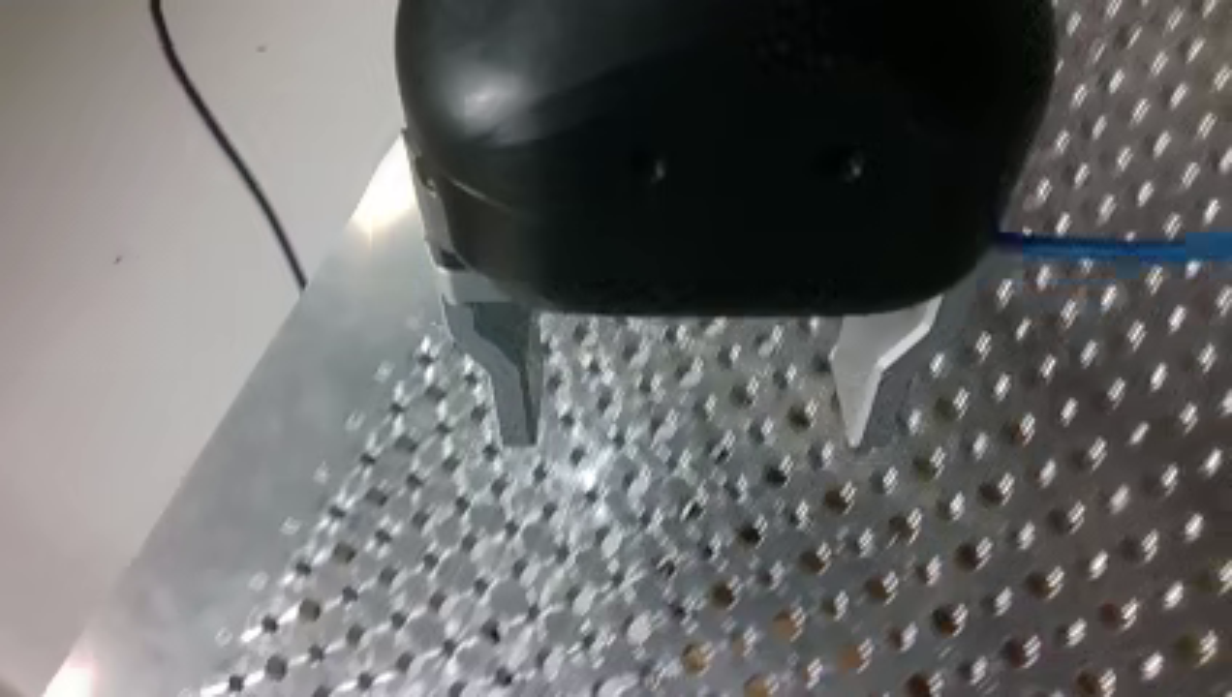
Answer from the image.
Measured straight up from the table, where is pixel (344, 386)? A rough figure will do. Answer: Around 0 centimeters.
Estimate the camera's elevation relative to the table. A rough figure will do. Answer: Around 28 centimeters.
